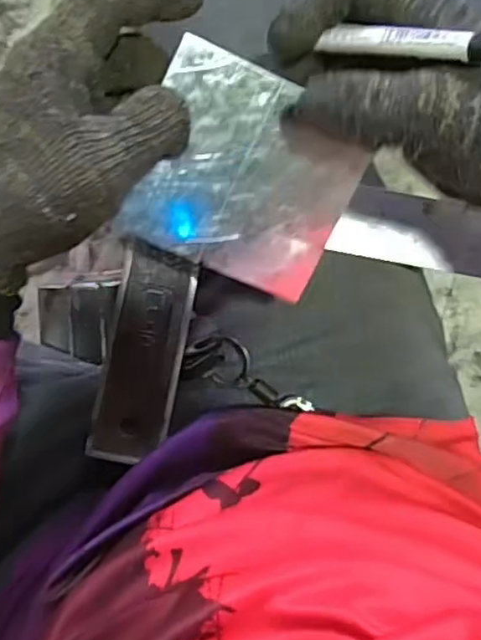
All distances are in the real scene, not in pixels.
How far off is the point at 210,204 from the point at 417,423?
18.7 cm

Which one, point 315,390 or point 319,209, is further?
point 315,390

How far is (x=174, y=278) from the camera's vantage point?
389mm

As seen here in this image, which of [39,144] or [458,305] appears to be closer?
[39,144]

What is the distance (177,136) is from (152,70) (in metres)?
0.038

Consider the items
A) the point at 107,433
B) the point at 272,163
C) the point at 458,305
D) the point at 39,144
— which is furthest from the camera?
the point at 458,305

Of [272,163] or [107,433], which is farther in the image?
[107,433]

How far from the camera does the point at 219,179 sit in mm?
312

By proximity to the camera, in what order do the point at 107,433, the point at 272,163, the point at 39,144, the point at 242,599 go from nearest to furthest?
the point at 39,144
the point at 242,599
the point at 272,163
the point at 107,433

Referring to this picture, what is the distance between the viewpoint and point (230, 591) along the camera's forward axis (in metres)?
0.281

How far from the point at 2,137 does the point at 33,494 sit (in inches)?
9.11

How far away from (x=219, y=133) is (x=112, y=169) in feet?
0.224

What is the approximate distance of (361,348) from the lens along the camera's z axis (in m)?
0.401

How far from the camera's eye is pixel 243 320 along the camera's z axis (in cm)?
41.2

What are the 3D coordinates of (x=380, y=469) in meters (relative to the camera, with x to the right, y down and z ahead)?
(0.073, 0.076, 0.368)

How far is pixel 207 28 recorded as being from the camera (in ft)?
1.329

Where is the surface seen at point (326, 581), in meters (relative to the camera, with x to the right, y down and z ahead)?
(0.033, 0.101, 0.281)

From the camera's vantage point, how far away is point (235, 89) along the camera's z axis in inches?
11.65

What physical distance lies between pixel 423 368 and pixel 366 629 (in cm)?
18.7

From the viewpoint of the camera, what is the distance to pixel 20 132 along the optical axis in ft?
0.809

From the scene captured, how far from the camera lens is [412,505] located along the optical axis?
13.76 inches

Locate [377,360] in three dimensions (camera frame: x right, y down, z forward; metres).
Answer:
(0.080, 0.021, 0.401)

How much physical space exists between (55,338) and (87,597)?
25.3 centimetres
